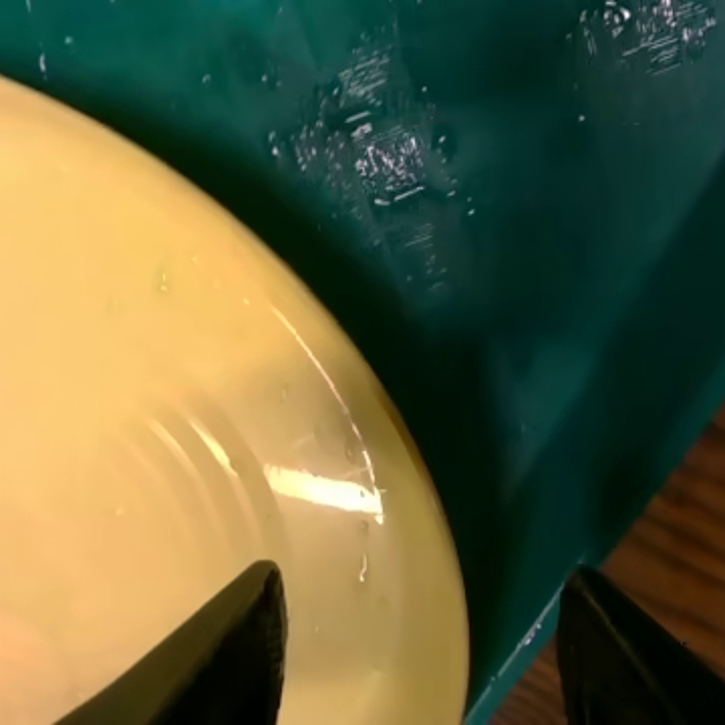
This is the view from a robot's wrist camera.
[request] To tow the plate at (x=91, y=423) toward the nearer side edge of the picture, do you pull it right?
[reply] no
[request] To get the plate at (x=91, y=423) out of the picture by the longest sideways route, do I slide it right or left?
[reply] right
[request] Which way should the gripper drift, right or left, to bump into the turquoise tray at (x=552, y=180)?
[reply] right
